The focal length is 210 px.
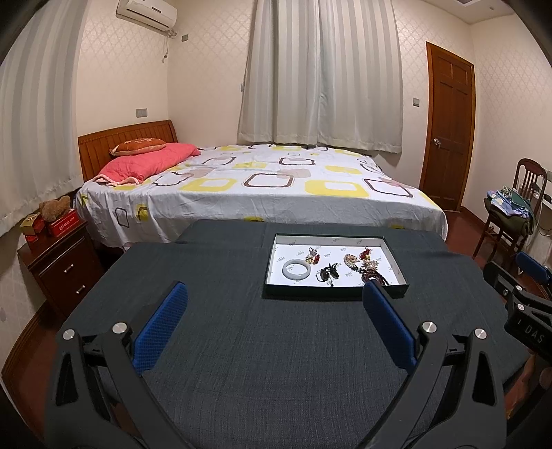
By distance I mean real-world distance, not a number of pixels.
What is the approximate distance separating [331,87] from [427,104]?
3.742 ft

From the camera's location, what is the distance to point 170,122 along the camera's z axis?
202.2 centimetres

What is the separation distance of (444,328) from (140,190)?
1260 millimetres

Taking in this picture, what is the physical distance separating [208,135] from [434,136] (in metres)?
2.544

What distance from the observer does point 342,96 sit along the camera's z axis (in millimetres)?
1702

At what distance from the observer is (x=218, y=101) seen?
75.92 inches

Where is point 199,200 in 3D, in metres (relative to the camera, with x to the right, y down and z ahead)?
(-0.315, -0.093, 0.839)

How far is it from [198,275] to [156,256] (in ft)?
0.561

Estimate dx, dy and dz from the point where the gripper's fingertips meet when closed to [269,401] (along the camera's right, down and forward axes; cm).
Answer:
(-0.9, 23.1, 10.5)

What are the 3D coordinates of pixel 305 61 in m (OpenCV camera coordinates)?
(0.289, -1.551, 1.590)

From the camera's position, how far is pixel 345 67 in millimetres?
1551

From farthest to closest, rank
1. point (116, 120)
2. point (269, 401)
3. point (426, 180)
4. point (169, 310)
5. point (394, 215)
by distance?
point (426, 180) → point (116, 120) → point (394, 215) → point (269, 401) → point (169, 310)

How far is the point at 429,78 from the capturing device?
4.752 ft

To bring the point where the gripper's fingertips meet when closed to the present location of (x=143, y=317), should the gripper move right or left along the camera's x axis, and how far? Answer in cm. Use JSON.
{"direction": "left", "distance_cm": 5.8}

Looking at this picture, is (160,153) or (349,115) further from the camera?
(349,115)

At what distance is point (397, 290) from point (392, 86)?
83.20 inches

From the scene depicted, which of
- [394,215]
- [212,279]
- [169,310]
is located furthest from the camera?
[394,215]

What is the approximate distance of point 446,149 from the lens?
1772 millimetres

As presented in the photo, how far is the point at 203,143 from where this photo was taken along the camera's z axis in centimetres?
215.5

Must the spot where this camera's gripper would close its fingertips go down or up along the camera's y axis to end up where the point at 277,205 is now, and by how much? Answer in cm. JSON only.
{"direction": "up", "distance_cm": 10.1}

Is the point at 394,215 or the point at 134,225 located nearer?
the point at 394,215

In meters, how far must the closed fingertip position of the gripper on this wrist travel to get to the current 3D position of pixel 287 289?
0.312

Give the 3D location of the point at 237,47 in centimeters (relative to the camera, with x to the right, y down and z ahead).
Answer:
(-39.3, -182.8, 162.5)

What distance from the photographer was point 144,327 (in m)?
0.069

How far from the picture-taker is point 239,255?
572 millimetres

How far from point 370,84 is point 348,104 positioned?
33.8 centimetres

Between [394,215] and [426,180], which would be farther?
[426,180]
